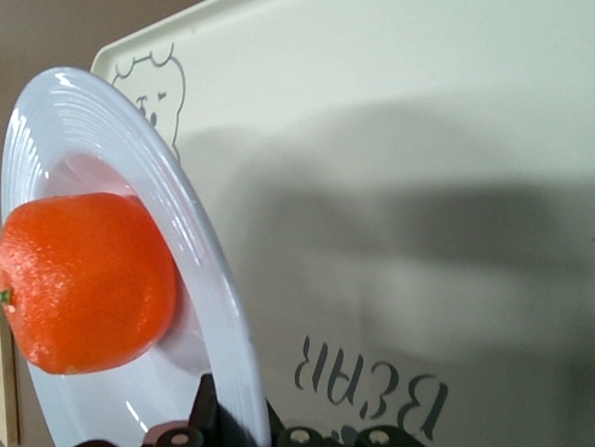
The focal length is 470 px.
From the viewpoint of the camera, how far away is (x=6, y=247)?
6.55 inches

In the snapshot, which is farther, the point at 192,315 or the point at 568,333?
the point at 192,315

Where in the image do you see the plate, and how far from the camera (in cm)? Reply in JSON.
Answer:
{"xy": [137, 184], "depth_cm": 13.3}

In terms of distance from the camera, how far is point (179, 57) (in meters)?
0.312

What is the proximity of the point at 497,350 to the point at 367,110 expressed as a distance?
0.365 feet

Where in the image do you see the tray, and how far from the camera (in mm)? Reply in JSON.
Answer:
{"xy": [458, 166], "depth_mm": 183}

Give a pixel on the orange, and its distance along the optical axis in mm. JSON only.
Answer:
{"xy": [85, 280], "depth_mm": 159}

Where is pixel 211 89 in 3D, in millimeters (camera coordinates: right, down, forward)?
(-54, -83, 288)

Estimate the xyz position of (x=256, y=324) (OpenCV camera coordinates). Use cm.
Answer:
(-2.3, 5.7, 26.6)

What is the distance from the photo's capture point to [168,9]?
324 mm

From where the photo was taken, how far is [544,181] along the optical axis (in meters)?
0.162

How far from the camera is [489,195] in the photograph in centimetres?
17.5

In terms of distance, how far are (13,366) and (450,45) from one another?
712 mm

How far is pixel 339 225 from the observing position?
22.4 centimetres

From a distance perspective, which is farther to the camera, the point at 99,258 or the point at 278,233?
the point at 278,233

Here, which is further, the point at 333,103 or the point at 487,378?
the point at 333,103

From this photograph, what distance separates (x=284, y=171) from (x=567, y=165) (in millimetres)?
130

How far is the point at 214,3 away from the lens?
10.63 inches

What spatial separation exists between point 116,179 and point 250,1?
13.9 cm

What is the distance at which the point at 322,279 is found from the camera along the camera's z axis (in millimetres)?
232
